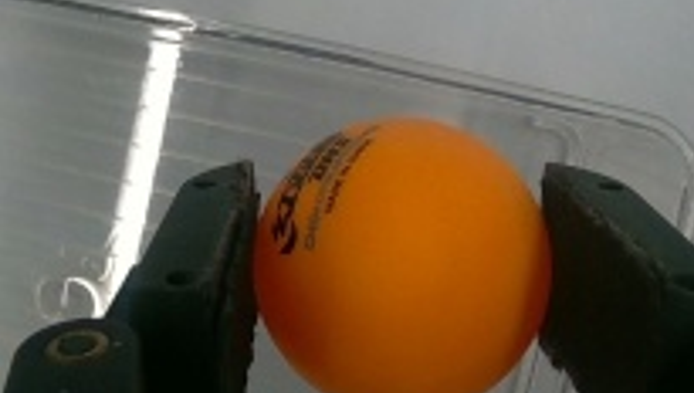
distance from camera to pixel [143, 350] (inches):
2.8
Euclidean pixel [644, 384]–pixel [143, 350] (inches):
1.8
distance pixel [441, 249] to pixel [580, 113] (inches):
4.9
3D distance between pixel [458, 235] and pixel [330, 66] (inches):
4.8
